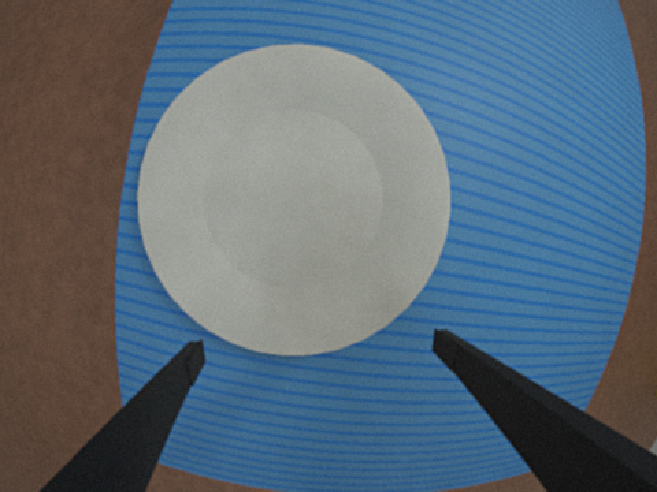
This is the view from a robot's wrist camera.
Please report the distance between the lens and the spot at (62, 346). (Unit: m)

0.821 metres.

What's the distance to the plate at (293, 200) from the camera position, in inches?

9.4 inches.

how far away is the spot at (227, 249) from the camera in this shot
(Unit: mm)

239 millimetres.

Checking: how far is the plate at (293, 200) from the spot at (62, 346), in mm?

1253 millimetres.

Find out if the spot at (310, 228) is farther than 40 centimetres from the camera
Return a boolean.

False

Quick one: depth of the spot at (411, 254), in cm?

24.2 centimetres.

